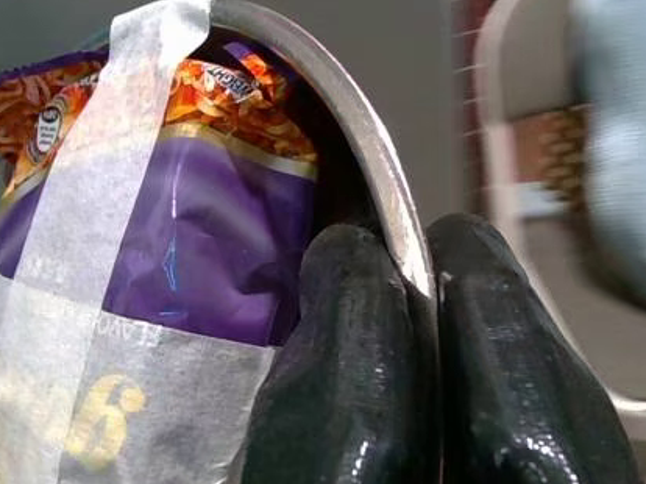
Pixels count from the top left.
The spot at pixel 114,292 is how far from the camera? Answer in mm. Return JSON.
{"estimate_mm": 119}
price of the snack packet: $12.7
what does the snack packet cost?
it costs $12.7.
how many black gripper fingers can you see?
two
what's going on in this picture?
two black gripper fingers are pinching the rim of a round container that has a purple and orange snack packet with whitish tape across it inside.
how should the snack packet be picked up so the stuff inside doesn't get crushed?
gently, with a light squeeze
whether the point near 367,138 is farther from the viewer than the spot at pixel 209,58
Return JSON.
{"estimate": false}
